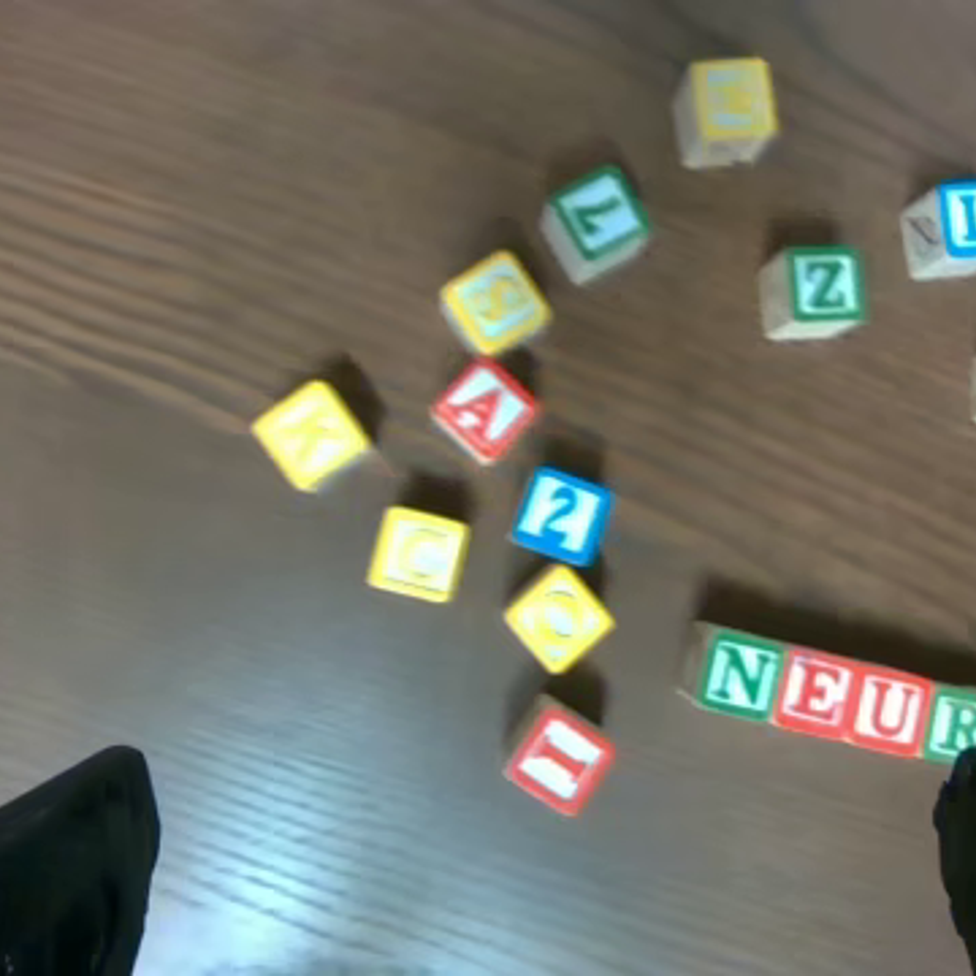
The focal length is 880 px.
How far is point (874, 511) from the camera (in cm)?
37.1
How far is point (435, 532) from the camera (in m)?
0.32
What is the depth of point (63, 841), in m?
0.08
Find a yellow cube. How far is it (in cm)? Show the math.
Pixel: (562, 622)
Edges: (531, 586), (586, 650)
Span in the image = sqrt((586 - 531)**2 + (650 - 586)**2) = 84 px
Physical span ~ 3.1 cm
Distance from the camera = focal length * physical span / span in the image = 880 * 3.1 / 84 = 32.5 cm
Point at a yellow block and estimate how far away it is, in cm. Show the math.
Pixel: (313, 437)
Edges: (285, 398), (337, 471)
Span in the image = sqrt((337 - 285)**2 + (471 - 398)**2) = 90 px
Physical span ~ 3.2 cm
Distance from the camera = focal length * physical span / span in the image = 880 * 3.2 / 90 = 31.3 cm
